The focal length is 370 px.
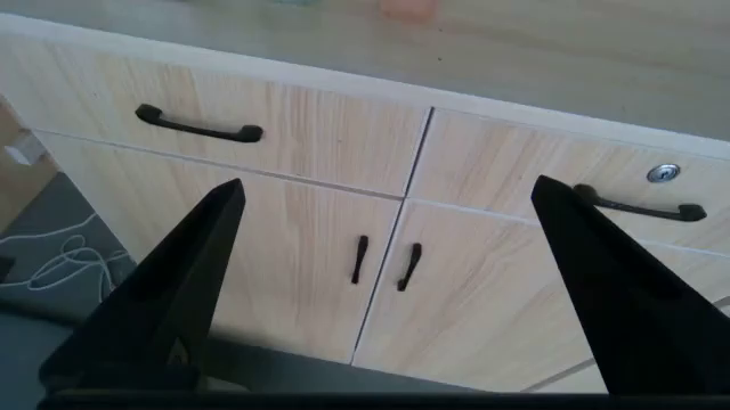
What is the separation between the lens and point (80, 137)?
15.81 inches

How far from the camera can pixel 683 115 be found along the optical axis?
1.086ft

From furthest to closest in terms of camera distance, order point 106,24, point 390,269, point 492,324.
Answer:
point 492,324
point 390,269
point 106,24

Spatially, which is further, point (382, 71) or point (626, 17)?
point (626, 17)

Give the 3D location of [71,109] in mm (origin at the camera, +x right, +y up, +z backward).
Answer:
(-286, 93, -362)

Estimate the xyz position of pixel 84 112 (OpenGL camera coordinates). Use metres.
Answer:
(-0.271, 0.090, -0.360)

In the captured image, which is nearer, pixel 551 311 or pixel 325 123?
pixel 325 123

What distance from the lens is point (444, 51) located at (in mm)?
340

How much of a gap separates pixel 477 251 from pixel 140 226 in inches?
20.38

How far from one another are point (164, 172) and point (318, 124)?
0.22 m

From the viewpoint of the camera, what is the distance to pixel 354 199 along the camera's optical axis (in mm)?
427

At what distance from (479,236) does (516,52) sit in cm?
22.2

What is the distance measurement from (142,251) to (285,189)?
1.434ft

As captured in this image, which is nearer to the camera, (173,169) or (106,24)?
(106,24)

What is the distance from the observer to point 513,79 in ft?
1.09

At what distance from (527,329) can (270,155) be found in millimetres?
660

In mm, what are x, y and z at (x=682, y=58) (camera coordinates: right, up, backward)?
(330, 152, -383)

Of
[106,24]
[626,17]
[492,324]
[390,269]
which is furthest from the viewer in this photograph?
[492,324]

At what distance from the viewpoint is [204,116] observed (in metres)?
0.34

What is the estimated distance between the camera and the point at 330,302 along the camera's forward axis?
764 millimetres

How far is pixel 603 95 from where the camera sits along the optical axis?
0.34 meters

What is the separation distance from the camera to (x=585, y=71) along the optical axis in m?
0.35

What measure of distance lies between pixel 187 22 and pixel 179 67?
0.184 feet
